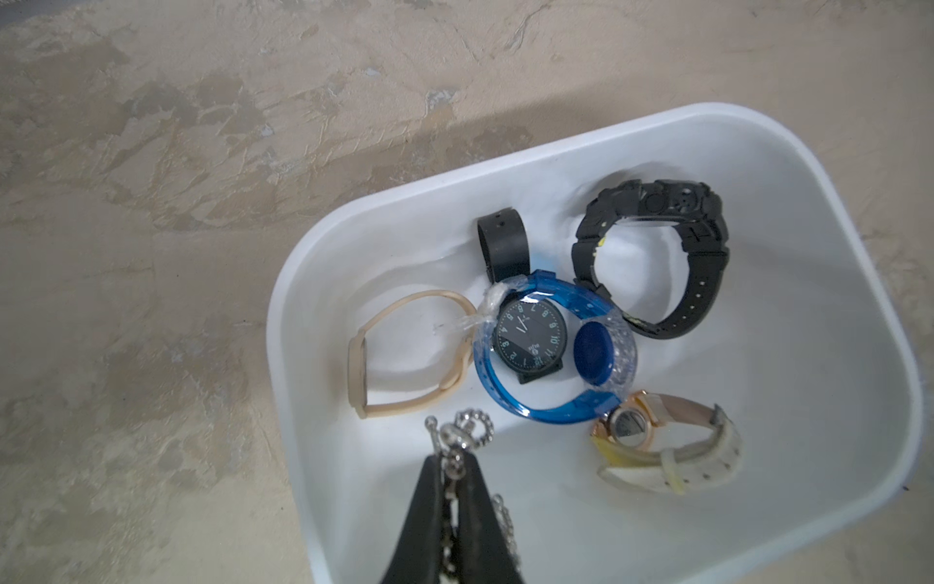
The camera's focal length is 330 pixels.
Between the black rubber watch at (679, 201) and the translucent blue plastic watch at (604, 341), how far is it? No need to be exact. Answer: About 0.07 m
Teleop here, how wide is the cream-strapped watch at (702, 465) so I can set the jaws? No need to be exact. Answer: About 0.05 m
